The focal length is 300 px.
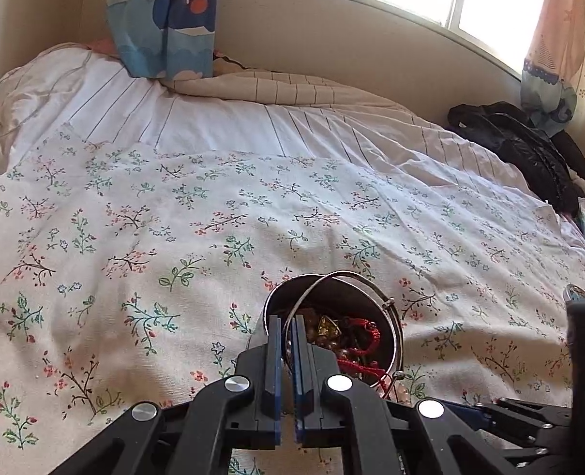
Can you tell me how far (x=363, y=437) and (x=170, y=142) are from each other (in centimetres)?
55.7

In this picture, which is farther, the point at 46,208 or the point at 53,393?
the point at 46,208

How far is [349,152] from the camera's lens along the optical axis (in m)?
0.607

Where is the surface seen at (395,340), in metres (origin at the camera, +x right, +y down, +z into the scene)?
(0.073, 0.072, 0.194)

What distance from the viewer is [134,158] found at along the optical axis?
406 millimetres

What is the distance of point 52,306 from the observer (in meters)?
0.188

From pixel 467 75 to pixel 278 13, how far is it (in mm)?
778

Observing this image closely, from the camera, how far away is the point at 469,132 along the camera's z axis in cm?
83.2

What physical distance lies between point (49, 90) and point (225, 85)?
1.535 ft

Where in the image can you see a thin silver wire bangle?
(332, 275)

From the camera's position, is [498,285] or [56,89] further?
[56,89]

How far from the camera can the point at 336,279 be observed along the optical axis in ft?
0.754

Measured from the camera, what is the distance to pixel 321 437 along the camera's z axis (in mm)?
64

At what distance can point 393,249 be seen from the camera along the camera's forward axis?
0.309 meters

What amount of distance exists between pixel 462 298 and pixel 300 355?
258 millimetres

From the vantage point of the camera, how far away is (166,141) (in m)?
0.504

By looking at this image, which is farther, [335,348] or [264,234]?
[264,234]

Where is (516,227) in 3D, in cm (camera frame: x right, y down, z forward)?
(46.3, -2.7, 48.9)
